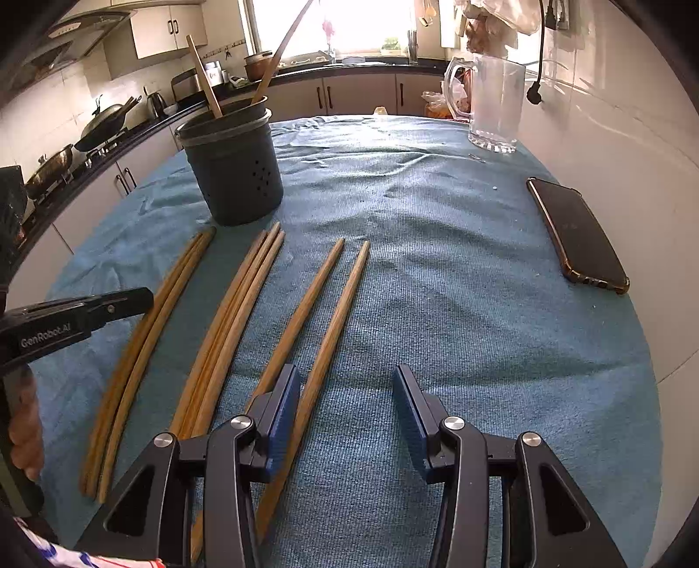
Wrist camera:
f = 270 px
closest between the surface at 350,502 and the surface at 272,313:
surface at 350,502
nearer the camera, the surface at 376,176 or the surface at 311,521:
surface at 311,521
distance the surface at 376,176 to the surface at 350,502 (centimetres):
26.9
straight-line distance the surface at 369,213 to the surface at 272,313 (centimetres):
11.3
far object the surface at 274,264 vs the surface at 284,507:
surface at 274,264
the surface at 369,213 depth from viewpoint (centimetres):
21.0
